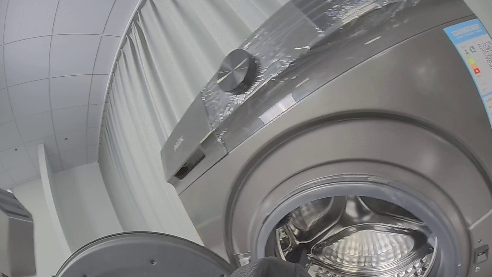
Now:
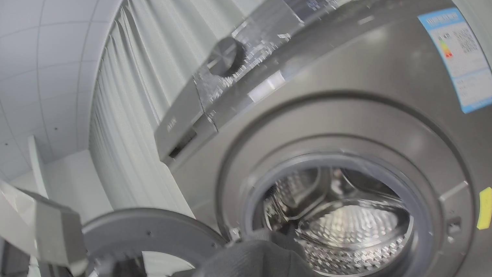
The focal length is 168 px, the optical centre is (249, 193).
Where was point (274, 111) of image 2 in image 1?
[291, 132]
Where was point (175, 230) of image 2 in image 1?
[180, 258]
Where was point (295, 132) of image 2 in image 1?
[314, 156]
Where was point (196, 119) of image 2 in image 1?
[204, 139]
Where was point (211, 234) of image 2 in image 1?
[220, 264]
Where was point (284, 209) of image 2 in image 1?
[295, 232]
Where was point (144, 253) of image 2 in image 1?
out of view
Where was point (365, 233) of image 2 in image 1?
[379, 257]
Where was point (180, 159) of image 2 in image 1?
[187, 181]
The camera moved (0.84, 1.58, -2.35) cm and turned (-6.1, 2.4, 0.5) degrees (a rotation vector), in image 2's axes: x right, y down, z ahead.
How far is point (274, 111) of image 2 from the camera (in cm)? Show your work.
Same point in image 1: (291, 132)
Lens distortion: too large to triangulate
Depth by eye ≈ 21.0 cm
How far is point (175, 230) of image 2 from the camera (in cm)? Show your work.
Same point in image 1: (180, 258)
Lens distortion: too large to triangulate
Depth by eye ≈ 30.8 cm
